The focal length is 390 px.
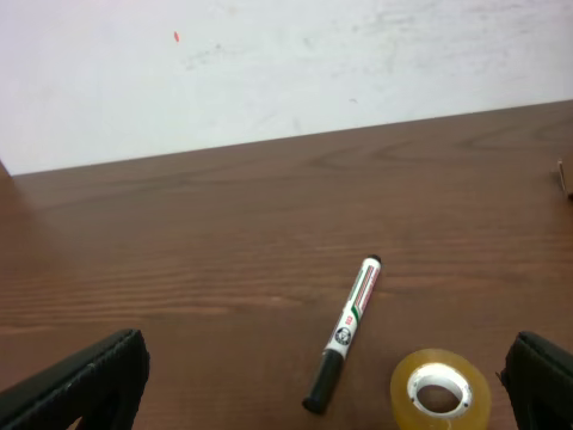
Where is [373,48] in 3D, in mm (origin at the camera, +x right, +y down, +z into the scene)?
(120, -230, 525)

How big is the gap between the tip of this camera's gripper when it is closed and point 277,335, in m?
0.210

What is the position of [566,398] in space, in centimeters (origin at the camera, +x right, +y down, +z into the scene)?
(5.3, 3.5, 6.8)

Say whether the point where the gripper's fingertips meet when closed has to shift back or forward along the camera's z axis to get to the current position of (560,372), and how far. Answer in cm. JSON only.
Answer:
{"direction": "back", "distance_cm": 2.5}

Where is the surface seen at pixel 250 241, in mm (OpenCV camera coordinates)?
(-37, 28, 405)

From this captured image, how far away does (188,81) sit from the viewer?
0.578 meters

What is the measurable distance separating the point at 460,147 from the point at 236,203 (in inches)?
11.55

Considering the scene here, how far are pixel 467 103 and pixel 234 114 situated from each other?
35.0cm

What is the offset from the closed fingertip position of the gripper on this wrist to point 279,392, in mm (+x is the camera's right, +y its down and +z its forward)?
(-12, 83, 162)

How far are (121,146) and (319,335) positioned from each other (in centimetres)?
50.3

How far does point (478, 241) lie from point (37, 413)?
0.344 metres

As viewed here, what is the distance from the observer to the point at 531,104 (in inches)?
21.46

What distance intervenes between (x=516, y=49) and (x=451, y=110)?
114mm

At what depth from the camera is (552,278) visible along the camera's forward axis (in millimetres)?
283

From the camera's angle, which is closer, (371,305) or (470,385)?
(470,385)

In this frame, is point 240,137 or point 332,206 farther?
point 240,137

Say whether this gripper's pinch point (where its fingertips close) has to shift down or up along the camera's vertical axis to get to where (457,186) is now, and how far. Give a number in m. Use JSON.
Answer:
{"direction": "up", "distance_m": 0.065}

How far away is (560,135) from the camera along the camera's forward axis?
0.460 metres

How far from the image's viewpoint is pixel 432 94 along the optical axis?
0.552 meters

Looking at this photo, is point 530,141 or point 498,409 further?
point 530,141

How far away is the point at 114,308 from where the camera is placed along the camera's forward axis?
361 mm

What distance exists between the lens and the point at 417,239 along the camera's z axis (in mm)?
354

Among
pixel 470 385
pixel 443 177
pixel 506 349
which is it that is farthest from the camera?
pixel 443 177

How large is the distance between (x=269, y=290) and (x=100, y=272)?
0.619 feet

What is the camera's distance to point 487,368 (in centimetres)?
23.7

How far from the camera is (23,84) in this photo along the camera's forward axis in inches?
23.83

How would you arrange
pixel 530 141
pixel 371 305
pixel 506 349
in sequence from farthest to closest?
1. pixel 530 141
2. pixel 371 305
3. pixel 506 349
